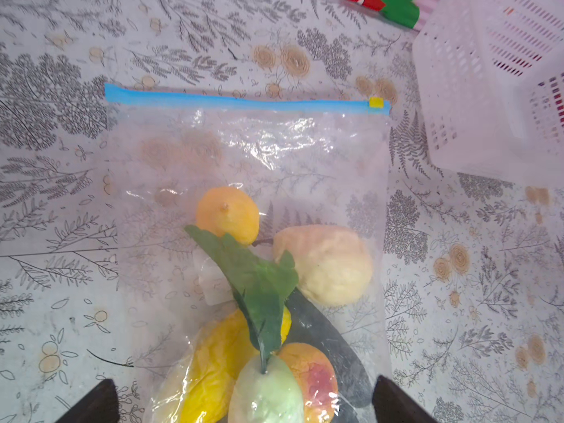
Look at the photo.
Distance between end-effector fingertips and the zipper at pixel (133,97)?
9.4 inches from the fingertips.

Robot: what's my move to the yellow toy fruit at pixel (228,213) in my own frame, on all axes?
Looks like 0.5 inches left, 0.3 inches up and 5.3 inches forward.

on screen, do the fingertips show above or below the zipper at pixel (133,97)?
The fingertips appear below the zipper at pixel (133,97) in the image.

